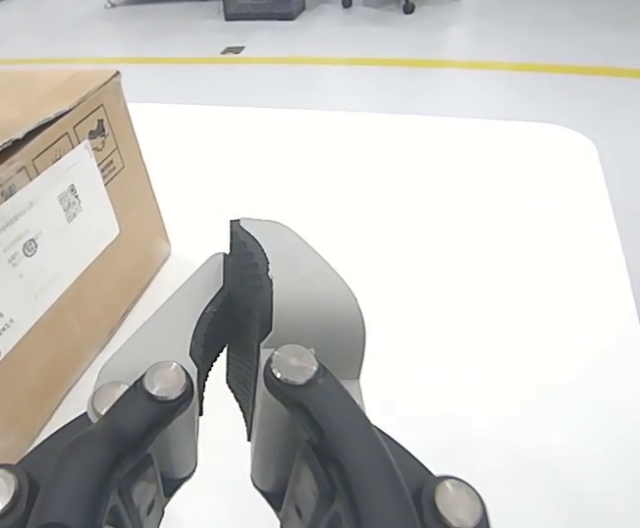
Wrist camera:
Input: Please determine how far apart the spot at pixel (477, 413) and the white label located at (18, 257) are.
Output: 11.2 inches
Input: Find the distance between the white label located at (18, 257) and the camera.
Output: 9.5 inches
Input: Depth estimate for the spot at pixel (129, 3), please.
Output: 127.3 inches
Input: Please identify which of the spot at pixel (522, 328) and the spot at pixel (477, 413) is nearest the camera.
Output: the spot at pixel (477, 413)
Input: How far apart are the spot at pixel (128, 302) and the spot at pixel (137, 43) in real space, point to point?
Output: 108.2 inches
